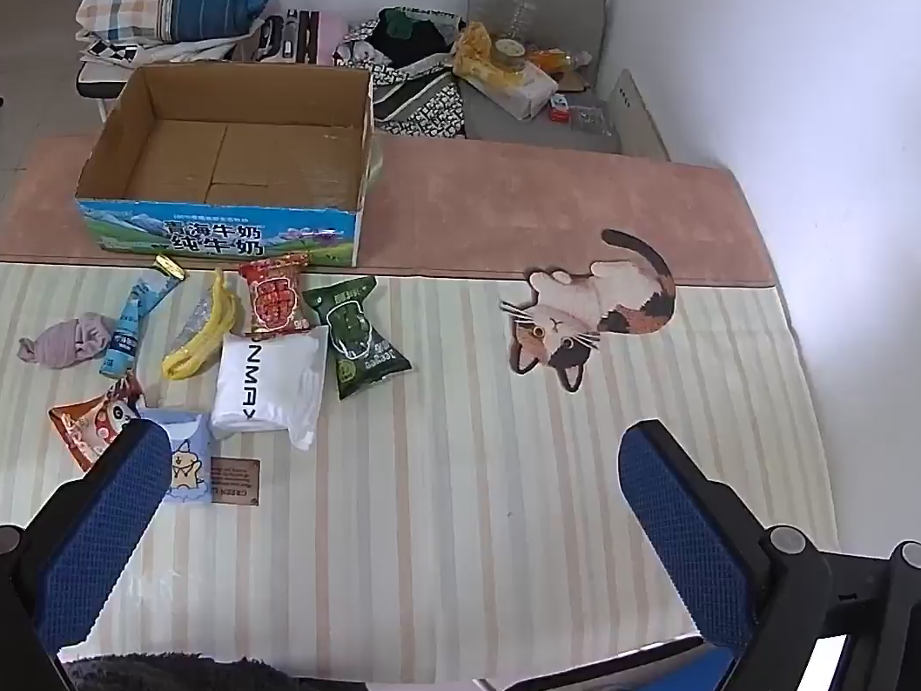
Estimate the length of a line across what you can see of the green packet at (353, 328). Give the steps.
Actual size ≈ 11.6 cm
Opposite edges: (334, 284), (376, 381)
Apparent size = sqrt((376 - 334)^2 + (381 - 284)^2) = 106 px
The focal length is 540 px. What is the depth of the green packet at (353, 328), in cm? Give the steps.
Distance = focal length * actual size / apparent size = 540 * 11.6 / 106 = 59.1 cm
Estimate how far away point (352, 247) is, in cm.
62.0
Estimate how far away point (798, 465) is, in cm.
56.5
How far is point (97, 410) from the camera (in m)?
0.477
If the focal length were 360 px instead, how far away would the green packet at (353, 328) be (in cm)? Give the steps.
Distance = focal length * actual size / apparent size = 360 * 11.6 / 106 = 39.4 cm
